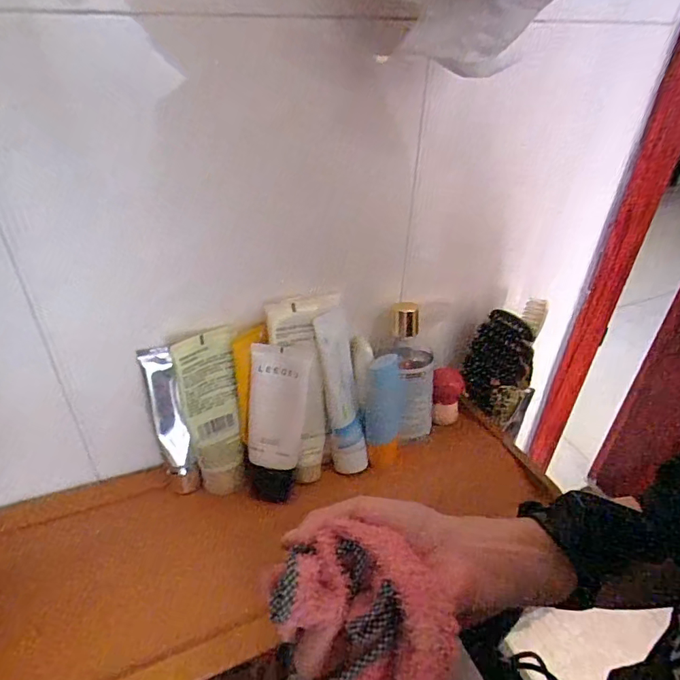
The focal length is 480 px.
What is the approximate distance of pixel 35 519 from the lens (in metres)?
0.404

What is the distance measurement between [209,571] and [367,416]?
18.7 cm

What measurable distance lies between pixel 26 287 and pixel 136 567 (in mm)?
231

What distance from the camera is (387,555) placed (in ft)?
0.879

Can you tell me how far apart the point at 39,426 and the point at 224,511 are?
16.5cm

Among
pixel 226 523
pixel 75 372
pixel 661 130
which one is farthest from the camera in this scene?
pixel 661 130

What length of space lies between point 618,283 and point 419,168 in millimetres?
319

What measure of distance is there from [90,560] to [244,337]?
0.710 feet

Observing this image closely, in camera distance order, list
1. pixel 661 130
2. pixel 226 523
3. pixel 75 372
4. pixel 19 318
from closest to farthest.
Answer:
pixel 19 318 → pixel 75 372 → pixel 226 523 → pixel 661 130

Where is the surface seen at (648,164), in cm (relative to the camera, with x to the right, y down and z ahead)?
(33.1, -18.8, 51.9)

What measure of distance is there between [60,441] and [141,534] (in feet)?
0.335

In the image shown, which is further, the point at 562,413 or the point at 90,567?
the point at 562,413

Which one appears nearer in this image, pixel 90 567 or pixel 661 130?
pixel 90 567

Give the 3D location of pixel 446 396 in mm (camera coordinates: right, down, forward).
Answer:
(112, 59, 508)

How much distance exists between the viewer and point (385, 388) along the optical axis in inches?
17.97

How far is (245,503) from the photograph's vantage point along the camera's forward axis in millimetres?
429

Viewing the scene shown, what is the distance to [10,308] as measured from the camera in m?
0.332

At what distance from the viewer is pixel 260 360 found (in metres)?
0.404

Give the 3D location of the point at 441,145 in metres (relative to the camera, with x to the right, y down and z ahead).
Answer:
(0.103, -0.196, 0.488)

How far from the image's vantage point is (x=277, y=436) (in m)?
0.406

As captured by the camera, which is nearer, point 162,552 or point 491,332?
point 162,552

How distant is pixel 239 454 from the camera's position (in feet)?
1.388

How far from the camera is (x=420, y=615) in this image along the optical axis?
9.93 inches
